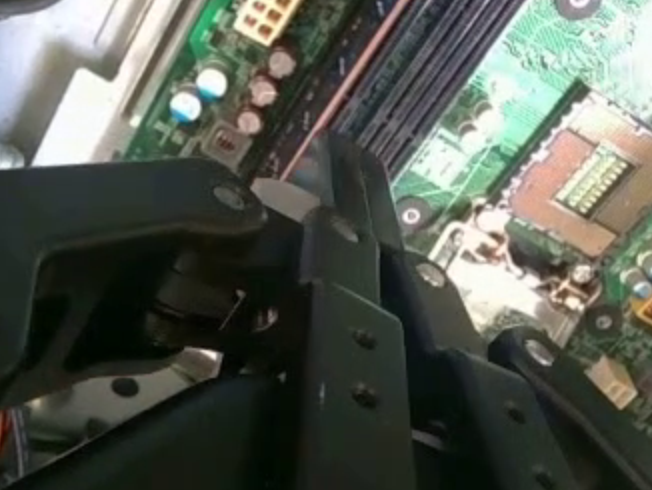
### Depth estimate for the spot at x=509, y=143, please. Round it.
about 0.22 metres

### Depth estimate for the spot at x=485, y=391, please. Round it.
about 0.09 metres

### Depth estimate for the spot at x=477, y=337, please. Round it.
about 0.12 metres

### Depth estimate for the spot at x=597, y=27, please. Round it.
about 0.20 metres

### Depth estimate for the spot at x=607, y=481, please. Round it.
about 0.10 metres

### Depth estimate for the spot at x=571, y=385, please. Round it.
about 0.11 metres

